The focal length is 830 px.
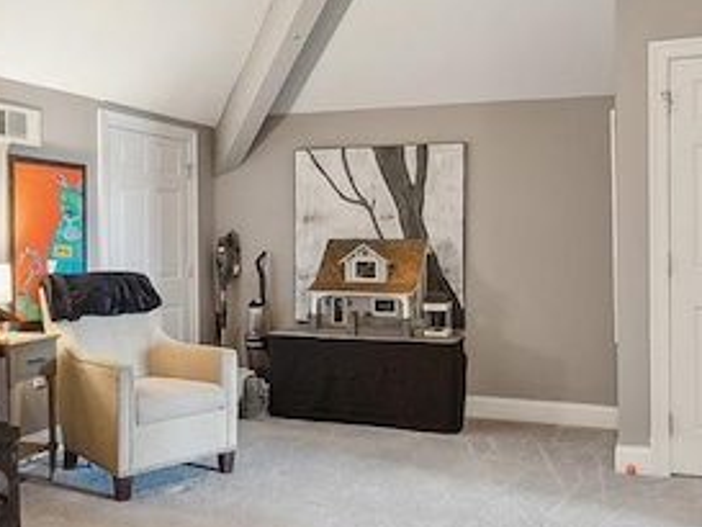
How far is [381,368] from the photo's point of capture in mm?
5150

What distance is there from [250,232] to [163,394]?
2.43m

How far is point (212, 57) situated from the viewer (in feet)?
16.7

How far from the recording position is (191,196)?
5.91 m

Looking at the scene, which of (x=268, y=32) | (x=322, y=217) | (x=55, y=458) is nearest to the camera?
(x=55, y=458)

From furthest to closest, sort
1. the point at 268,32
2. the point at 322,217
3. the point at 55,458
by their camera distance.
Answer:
the point at 322,217
the point at 268,32
the point at 55,458

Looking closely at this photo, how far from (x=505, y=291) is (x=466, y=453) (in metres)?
1.34

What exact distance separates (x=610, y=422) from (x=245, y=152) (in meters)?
3.11

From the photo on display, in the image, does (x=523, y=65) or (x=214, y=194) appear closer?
(x=523, y=65)

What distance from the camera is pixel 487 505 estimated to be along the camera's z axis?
367 cm

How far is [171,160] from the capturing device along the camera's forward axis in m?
5.70

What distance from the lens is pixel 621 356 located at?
425 centimetres

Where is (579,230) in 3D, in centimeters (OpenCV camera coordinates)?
(145, -21, 534)

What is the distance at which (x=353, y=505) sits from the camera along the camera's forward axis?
3.65 metres

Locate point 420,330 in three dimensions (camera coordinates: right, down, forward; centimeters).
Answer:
(44, 43, 530)

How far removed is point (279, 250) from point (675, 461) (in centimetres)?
306

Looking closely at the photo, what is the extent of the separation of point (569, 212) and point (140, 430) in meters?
3.07

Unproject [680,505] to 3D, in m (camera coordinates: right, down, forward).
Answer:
(1.44, 1.06, 3.69)

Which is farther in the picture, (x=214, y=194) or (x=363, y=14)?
(x=214, y=194)

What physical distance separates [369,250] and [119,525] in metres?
2.61

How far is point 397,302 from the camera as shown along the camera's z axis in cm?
529

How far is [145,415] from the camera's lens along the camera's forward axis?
3.73 meters

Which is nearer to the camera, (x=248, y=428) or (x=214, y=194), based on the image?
(x=248, y=428)
